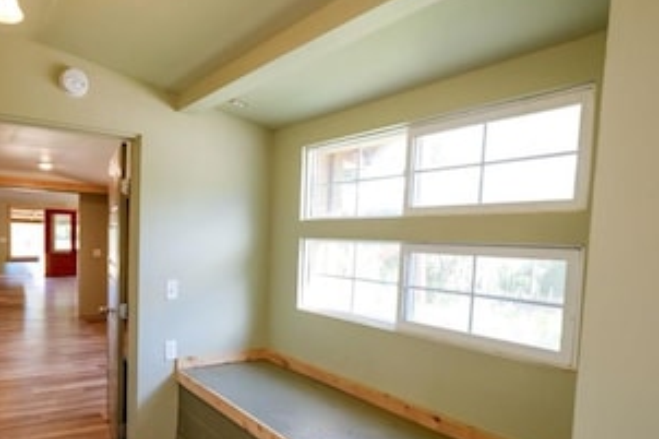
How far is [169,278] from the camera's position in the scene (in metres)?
2.54

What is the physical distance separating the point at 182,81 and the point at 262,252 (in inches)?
45.7

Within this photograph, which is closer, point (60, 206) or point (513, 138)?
point (513, 138)

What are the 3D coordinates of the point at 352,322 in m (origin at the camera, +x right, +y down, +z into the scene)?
(0.09, 0.57, 2.54)

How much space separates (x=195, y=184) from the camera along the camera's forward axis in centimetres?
265

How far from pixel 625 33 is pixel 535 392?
1.29 metres

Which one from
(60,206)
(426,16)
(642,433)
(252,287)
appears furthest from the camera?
(60,206)

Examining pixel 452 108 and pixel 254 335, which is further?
pixel 254 335

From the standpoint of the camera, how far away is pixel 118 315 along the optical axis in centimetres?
256

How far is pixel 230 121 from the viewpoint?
2.82 m

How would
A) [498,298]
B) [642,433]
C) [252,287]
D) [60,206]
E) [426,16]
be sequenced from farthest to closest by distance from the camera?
[60,206], [252,287], [498,298], [426,16], [642,433]

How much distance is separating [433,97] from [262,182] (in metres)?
1.20

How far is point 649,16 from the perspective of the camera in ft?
3.47

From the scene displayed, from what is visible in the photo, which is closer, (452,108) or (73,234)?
(452,108)

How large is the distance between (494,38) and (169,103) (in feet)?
5.34

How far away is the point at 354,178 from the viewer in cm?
269

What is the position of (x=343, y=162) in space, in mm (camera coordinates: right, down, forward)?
(33, -305, 2766)

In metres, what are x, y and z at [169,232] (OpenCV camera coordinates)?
(-0.95, 0.08, 2.54)

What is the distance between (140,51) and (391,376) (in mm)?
1994

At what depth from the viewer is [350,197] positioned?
2.70 metres

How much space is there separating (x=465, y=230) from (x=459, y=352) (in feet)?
1.73

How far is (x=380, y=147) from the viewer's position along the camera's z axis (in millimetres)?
2575

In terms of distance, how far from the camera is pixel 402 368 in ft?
7.49
